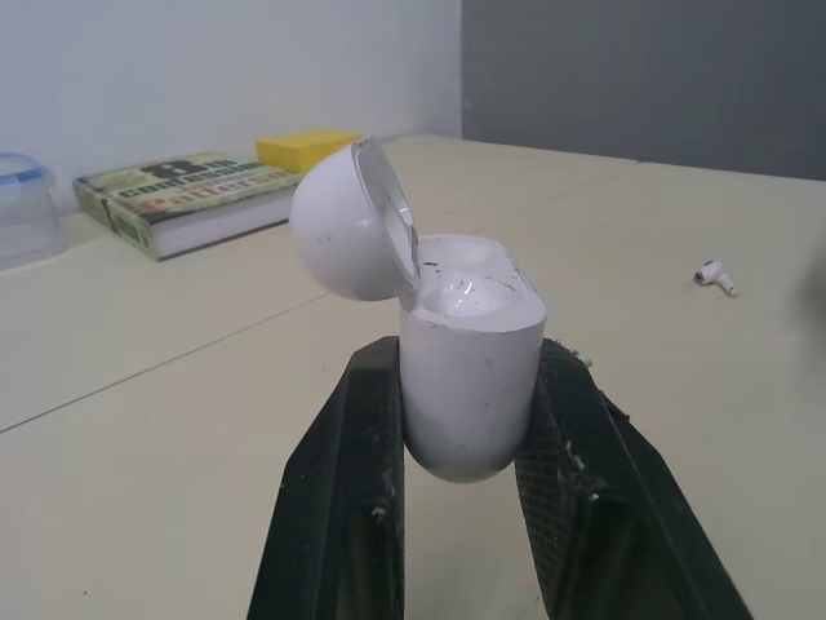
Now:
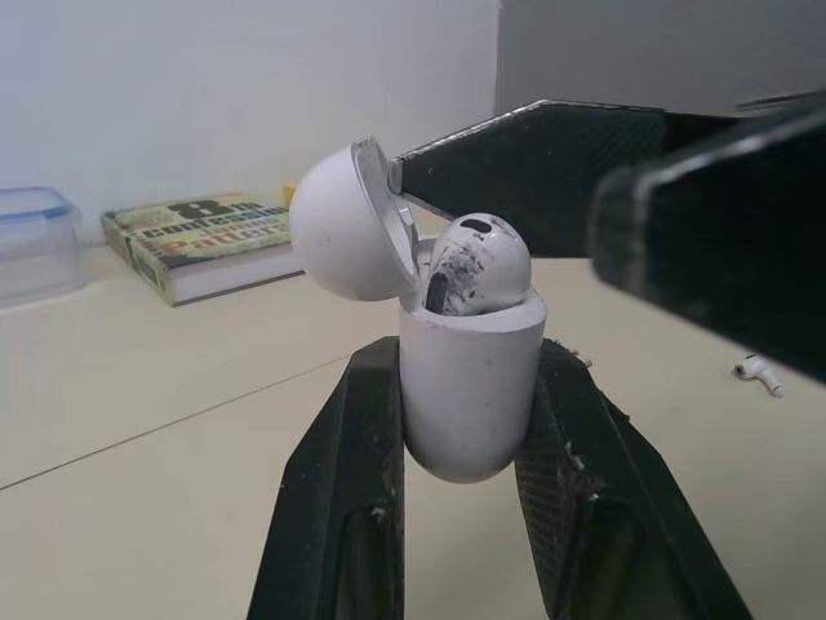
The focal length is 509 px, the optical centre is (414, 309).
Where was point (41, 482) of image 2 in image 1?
[53, 415]
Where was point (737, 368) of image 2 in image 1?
[697, 275]
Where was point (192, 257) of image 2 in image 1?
[172, 212]
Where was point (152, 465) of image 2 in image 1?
[156, 394]
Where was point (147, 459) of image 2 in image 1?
[150, 389]
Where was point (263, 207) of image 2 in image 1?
[238, 163]
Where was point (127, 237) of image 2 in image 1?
[103, 198]
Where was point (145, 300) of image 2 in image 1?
[128, 257]
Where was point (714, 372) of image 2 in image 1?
[676, 282]
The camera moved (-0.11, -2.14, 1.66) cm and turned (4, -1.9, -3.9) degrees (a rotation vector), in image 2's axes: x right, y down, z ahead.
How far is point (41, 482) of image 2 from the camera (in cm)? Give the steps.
Match in image 1: (53, 415)
Lens distortion: small
Corrected for the turn = (53, 415) rotated by (-4, 1.9, 3.9) degrees = (65, 426)
Parallax in y = 426 - 482 = -56 px
Pixels from centre = 426 - 309 = 117 px
Depth = (focal length * move down - pixels from centre * move ahead) / parallax = (509 * (-2.14) - 117 * 1.66) / (-56) = (-1089.26 - 194.22) / (-56) = -1283.48 / (-56) = 22.9 cm
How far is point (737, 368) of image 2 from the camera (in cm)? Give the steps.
Match in image 1: (697, 275)
Lens distortion: small
Corrected for the turn = (697, 275) rotated by (-4, 1.9, 3.9) degrees = (720, 330)
Parallax in y = 330 - 368 = -38 px
Pixels from centre = 330 - 309 = 21 px
Depth = (focal length * move down - pixels from centre * move ahead) / parallax = (509 * (-2.14) - 21 * 1.66) / (-38) = (-1089.26 - 34.86) / (-38) = -1124.12 / (-38) = 29.6 cm
